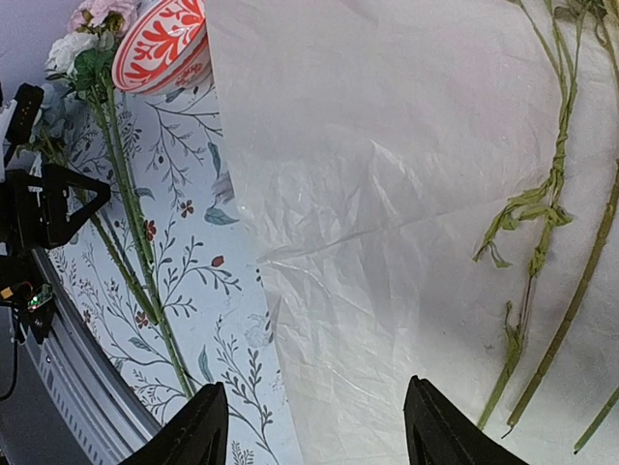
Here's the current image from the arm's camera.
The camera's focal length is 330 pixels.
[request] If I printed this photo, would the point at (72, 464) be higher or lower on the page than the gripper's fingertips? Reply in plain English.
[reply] The point at (72, 464) is lower in the photo.
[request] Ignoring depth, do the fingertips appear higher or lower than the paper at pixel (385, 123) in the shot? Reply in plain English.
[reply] In the shot, the fingertips appear lower than the paper at pixel (385, 123).
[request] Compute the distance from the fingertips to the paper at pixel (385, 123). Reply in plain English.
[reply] Measured at the fingertips, my distance to the paper at pixel (385, 123) is 16.0cm.
